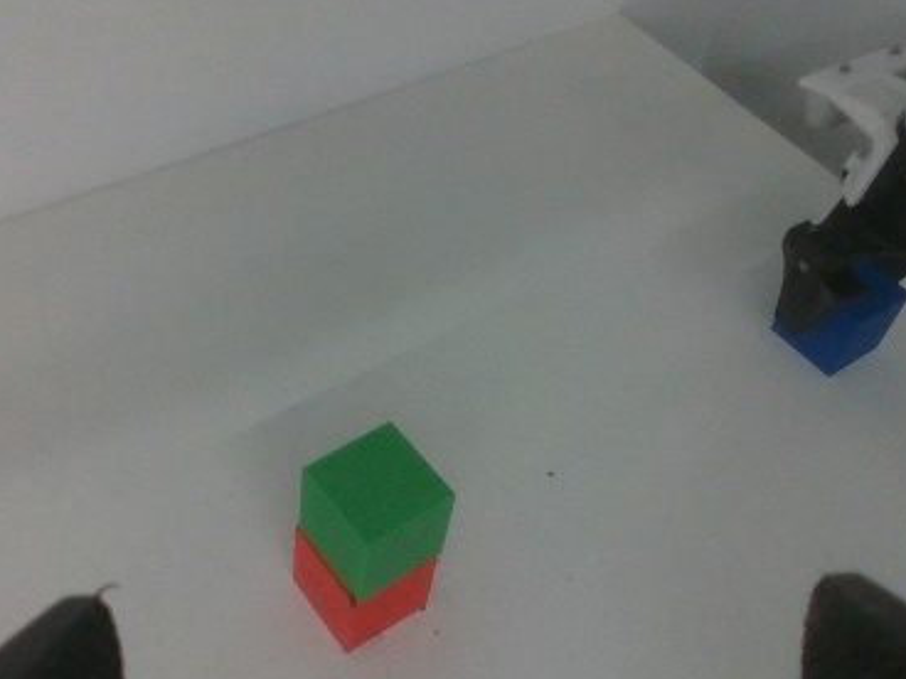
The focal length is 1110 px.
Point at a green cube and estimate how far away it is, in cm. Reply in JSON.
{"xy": [372, 493], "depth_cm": 48.7}
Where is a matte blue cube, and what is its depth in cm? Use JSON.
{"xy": [855, 328], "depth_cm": 67.1}
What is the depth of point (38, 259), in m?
0.704
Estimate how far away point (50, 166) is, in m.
0.707
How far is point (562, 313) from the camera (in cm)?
71.4
